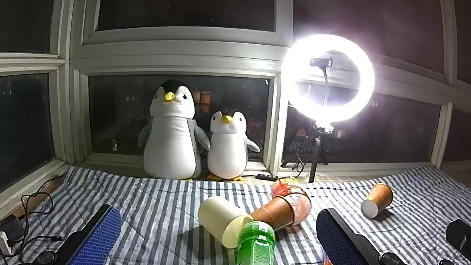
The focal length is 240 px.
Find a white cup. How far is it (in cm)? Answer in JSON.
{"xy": [221, 217], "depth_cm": 41.8}
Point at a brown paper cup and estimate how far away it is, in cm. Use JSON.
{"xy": [379, 198], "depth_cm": 48.7}
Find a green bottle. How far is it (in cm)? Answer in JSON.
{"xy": [257, 238], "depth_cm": 36.5}
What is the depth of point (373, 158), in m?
0.857
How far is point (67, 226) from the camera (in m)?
0.411
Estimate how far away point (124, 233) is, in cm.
42.9
